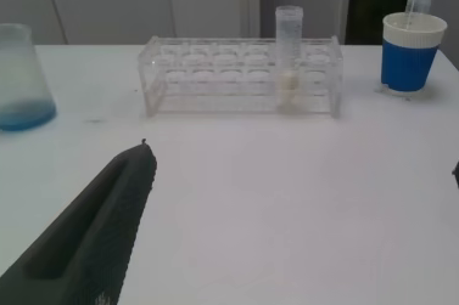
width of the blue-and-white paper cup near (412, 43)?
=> 6.4 centimeters
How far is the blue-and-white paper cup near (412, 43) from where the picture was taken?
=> 47.9 centimeters
